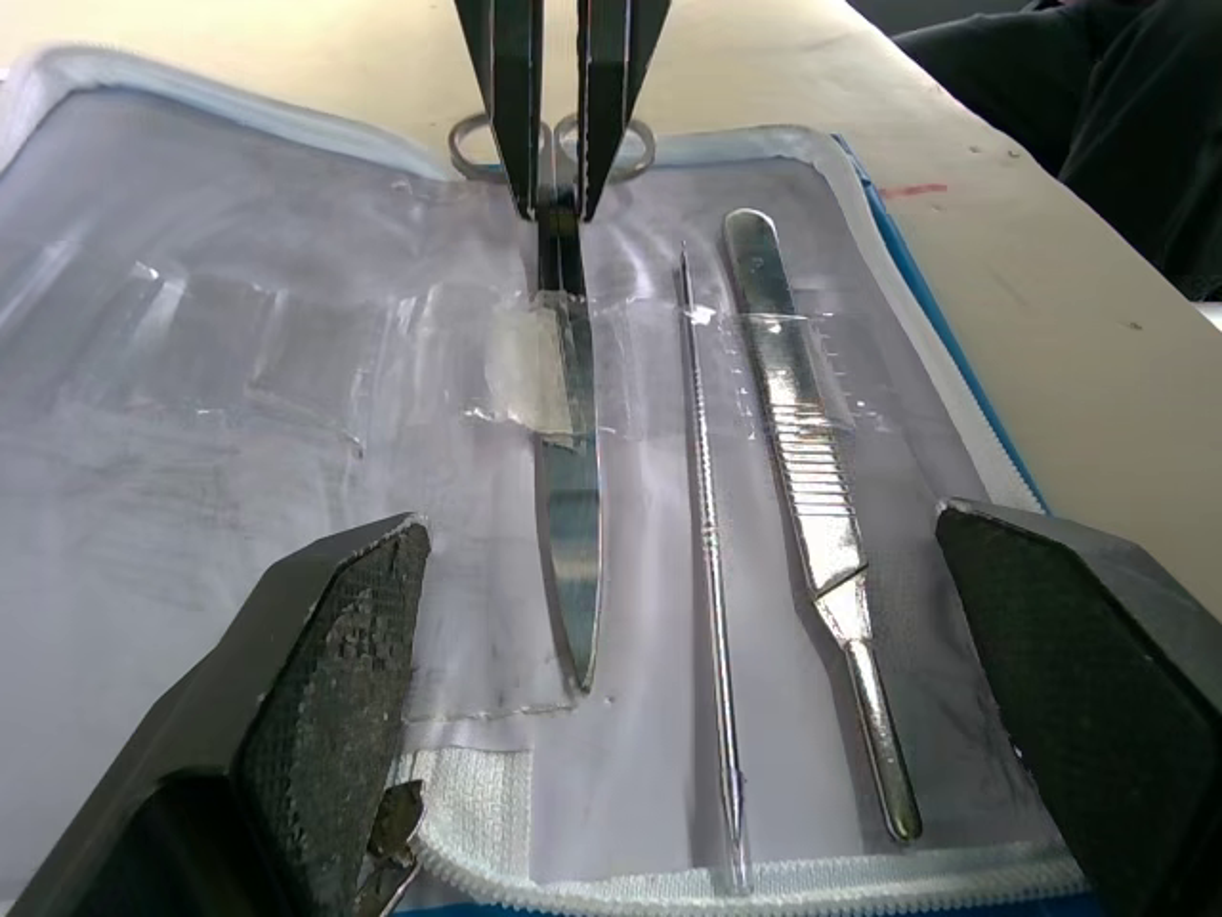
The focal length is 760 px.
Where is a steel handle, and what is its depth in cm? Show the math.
Pixel: (902, 812)
Endpoints: (852, 640), (909, 840)
Size in the image = sqrt((909 - 852)^2 + (840 - 640)^2) = 208 px
True size: about 2.3 cm
Depth = focal length * true size / size in the image = 760 * 2.3 / 208 = 8.4 cm
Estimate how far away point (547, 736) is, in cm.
8.6
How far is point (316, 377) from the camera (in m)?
0.12
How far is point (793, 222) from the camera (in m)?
0.15
